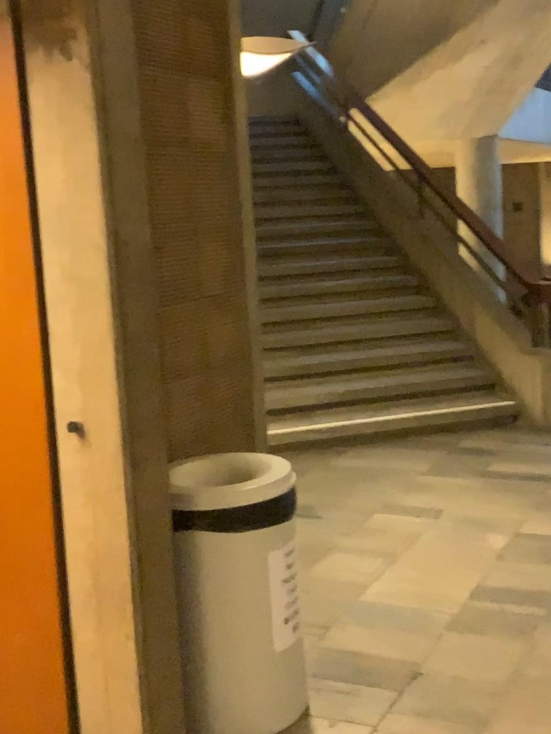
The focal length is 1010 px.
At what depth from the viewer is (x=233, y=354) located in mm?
3665

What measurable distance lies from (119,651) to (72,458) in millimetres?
509

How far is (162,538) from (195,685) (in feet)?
1.74

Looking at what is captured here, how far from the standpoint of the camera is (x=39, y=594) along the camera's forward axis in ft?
8.98

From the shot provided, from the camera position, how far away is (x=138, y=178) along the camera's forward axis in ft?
8.43

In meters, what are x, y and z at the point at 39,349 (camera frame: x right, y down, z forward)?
(-0.59, -0.05, 2.60)

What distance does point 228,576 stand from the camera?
2933 mm

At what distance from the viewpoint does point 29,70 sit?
95.9 inches

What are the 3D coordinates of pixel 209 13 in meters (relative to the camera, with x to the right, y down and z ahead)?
(-0.23, -1.24, 3.50)

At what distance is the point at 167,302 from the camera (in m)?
3.59

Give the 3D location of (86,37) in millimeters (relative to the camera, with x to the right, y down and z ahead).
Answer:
(-455, -793, 2410)

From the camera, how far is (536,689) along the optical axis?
3084mm

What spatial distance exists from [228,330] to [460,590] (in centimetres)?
132

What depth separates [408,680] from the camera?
3.22 m

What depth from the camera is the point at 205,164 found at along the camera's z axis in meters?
3.54
